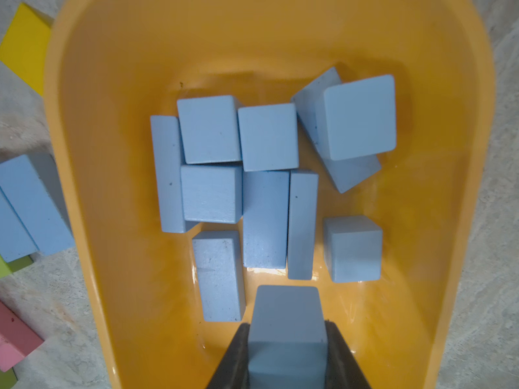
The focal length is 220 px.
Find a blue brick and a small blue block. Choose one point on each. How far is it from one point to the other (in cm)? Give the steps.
Blue brick: pixel (266, 185), depth ≈ 13.4 cm
Small blue block: pixel (215, 245), depth ≈ 14.5 cm
Gap in the image plane ≈ 4.9 cm
Depth gap = 14.5 − 13.4 = 1.1 cm
Straight-line distance = √(gap in the image plane² + depth gap²) = √(4.9² + 1.1²) = 5.0 cm
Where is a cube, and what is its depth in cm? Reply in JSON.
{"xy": [352, 235], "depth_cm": 12.7}
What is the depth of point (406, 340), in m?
0.123
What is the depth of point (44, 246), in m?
0.153
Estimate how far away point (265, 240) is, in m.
0.140
